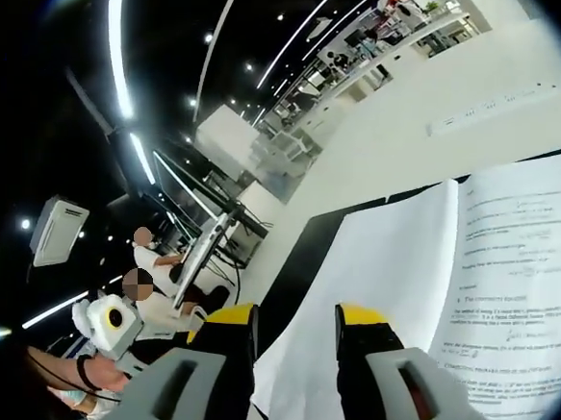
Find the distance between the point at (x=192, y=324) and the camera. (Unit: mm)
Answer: Roughly 1228 millimeters.
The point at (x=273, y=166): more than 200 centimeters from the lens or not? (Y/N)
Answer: Y
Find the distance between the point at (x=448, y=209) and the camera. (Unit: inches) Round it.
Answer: Roughly 6 inches.
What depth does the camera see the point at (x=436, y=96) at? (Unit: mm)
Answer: Its depth is about 289 millimeters.
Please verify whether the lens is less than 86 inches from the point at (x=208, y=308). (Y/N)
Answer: Y
